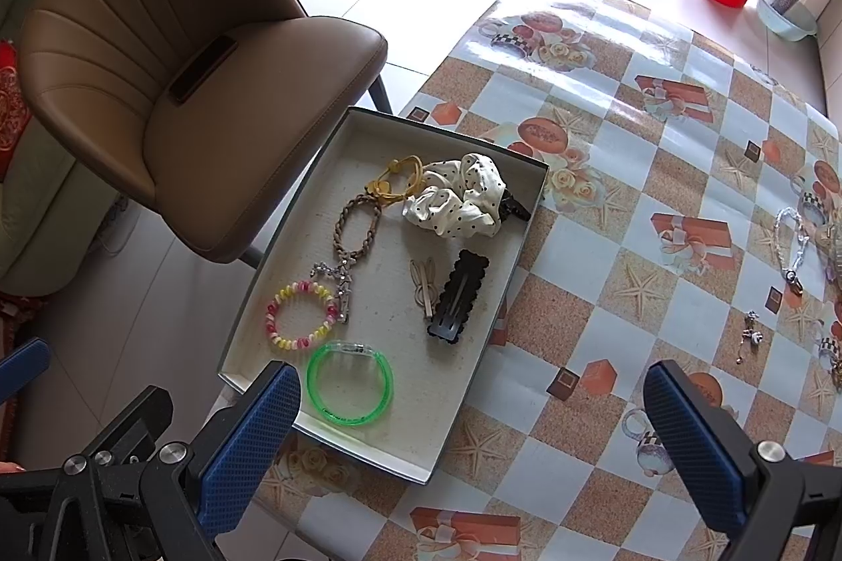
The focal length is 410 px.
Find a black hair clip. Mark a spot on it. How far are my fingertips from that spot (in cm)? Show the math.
Where the fingertips would meet: at (474, 361), depth ≈ 12.9 cm
Black hair clip: at (461, 288), depth ≈ 35.1 cm
Forward = object depth - fingertip depth = 35.1 - 12.9 = 22.2 cm
Right of the fingertips ≈ -0.9 cm
Down from the fingertips ≈ -0.2 cm
Total distance = √(forward² + right² + down²) = √(22.2² + (-0.9)² + (-0.2)²) = 22.2 cm
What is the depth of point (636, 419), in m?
0.32
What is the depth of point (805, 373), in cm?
31.6
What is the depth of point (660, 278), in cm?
35.7
